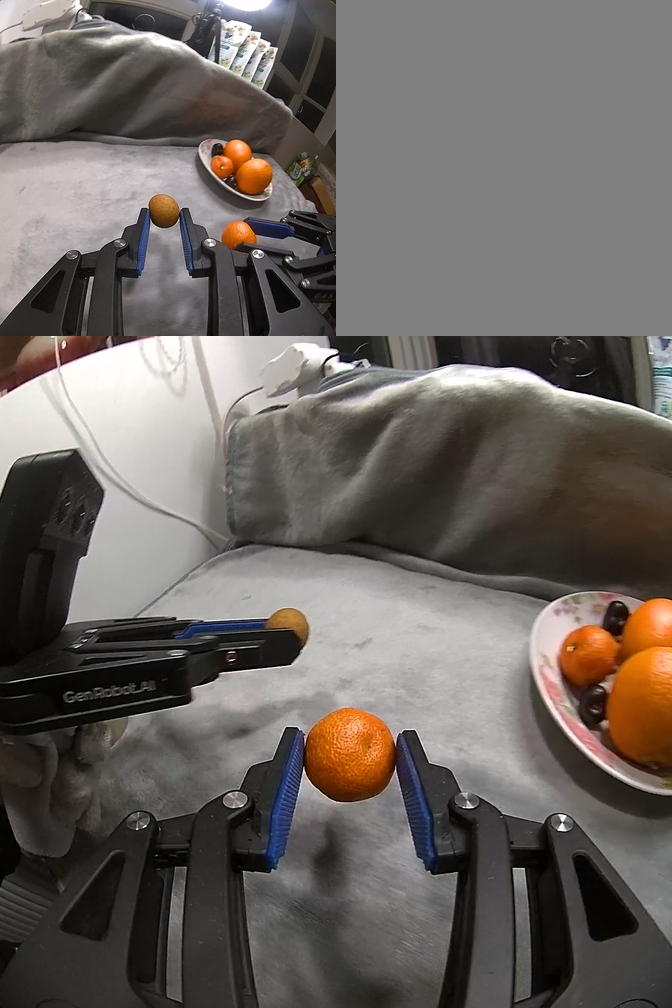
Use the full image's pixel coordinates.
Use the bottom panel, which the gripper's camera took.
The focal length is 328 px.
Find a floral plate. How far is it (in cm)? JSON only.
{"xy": [546, 659], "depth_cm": 18.2}
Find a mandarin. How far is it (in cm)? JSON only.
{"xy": [350, 754], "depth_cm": 11.1}
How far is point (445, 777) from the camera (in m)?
0.091
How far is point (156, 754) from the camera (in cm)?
20.4
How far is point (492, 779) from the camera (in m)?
0.157
